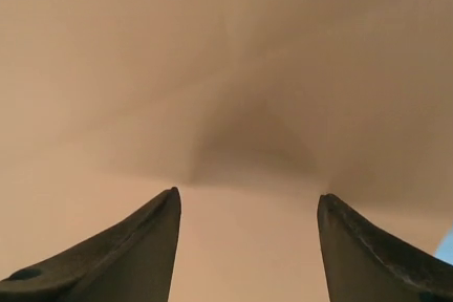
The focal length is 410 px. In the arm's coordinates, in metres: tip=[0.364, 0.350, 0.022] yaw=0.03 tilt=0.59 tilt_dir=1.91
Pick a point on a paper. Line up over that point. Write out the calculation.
Paper: pixel (263, 55)
Where the gripper would land: (254, 189)
Error right in the picture ≈ 0.004 m
Error up in the picture ≈ 0.051 m
Picture right, in the arm's axes = (cos(yaw), sin(yaw)) = (cos(0.03), sin(0.03)) = (1.000, 0.030)
Picture up, in the arm's axes = (-sin(yaw), cos(yaw)) = (-0.030, 1.000)
Move = error right × picture right + error up × picture up = 0.004 × (1.000, 0.030) + 0.051 × (-0.030, 1.000) = (0.002, 0.051) m
Goal = tip + move = (0.364, 0.350) + (0.002, 0.051) = (0.366, 0.401) m
Length of the move = √(0.002² + 0.051²) = 0.051 m
Lined up already (within 0.02 m)? 0.051 ≥ 0.02, so no
